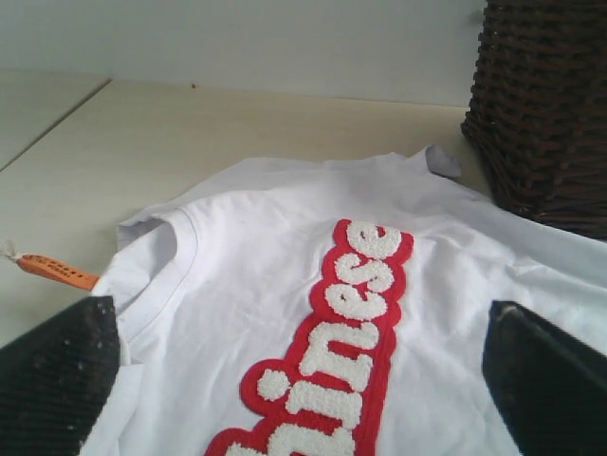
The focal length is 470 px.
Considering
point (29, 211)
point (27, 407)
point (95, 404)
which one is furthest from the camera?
point (29, 211)

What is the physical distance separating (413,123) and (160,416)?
473 mm

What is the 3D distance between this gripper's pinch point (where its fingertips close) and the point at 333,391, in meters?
0.189

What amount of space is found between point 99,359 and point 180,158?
435 millimetres

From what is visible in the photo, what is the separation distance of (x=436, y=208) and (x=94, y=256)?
0.995 feet

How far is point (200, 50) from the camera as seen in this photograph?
66.5 centimetres

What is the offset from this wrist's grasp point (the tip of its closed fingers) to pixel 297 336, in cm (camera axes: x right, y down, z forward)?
(-0.5, 5.8, 20.3)

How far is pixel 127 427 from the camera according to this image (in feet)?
0.874

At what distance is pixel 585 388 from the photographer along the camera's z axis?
82 millimetres

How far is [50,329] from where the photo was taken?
95 millimetres

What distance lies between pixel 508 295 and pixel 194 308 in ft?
0.774

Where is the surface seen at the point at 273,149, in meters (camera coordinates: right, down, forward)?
(-0.033, -0.067, 0.546)

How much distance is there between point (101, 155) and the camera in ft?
1.718

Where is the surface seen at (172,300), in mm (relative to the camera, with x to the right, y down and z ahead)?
(-94, 68, 342)

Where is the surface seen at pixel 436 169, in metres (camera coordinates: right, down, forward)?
(0.140, -0.039, 0.484)

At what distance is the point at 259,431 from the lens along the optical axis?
26.8cm

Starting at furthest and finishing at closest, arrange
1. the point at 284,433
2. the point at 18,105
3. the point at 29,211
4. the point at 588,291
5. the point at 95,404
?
1. the point at 18,105
2. the point at 29,211
3. the point at 588,291
4. the point at 284,433
5. the point at 95,404

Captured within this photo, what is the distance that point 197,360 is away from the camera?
0.306 metres

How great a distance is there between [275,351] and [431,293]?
129 millimetres

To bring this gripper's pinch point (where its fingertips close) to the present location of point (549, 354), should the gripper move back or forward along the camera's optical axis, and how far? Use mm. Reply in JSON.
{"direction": "back", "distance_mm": 27}

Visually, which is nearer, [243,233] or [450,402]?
[450,402]

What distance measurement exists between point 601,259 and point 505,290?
3.03 inches

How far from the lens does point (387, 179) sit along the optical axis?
47.1 centimetres

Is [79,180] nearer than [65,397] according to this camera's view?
No

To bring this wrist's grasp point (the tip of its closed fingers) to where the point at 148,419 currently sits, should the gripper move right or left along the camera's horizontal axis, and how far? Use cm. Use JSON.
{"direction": "left", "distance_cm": 9.0}

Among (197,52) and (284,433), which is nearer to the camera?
(284,433)

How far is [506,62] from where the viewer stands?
44.9cm
